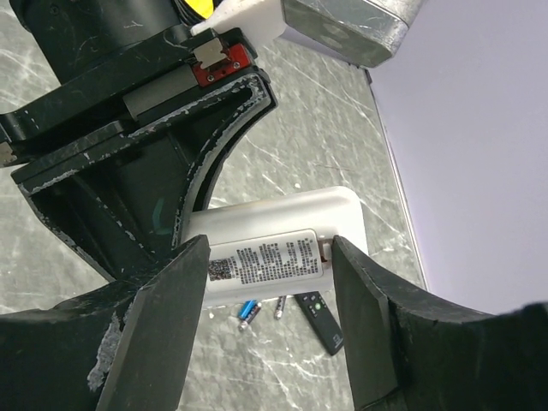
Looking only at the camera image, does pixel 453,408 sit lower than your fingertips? yes
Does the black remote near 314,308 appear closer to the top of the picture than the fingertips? no
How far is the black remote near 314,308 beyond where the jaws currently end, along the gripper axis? 118 mm
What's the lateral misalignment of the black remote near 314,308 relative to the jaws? right by 55 mm
